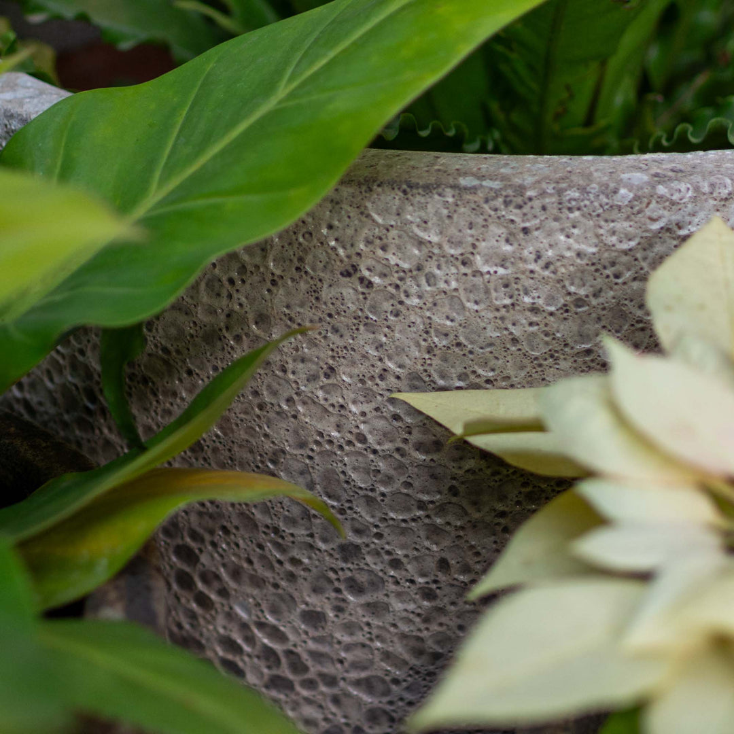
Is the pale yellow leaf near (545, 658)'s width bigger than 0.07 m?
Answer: No
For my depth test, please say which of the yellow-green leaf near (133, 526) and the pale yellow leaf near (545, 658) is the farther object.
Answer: I think the yellow-green leaf.
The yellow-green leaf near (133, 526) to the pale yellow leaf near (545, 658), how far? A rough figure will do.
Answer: Somewhere around 0.21 m.
